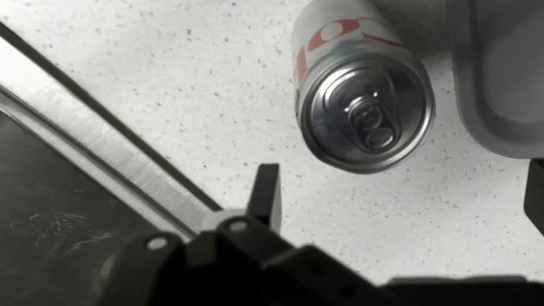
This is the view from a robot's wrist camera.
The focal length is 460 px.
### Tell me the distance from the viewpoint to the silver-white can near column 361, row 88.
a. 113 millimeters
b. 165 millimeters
b.

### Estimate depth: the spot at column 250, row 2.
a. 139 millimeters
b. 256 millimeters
b.

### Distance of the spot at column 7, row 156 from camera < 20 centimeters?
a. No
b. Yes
a.

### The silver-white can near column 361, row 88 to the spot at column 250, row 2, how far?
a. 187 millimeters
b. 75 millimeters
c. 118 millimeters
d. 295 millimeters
c.

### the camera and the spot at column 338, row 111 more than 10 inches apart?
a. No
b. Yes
a.

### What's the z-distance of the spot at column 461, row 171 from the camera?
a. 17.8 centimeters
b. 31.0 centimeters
b.

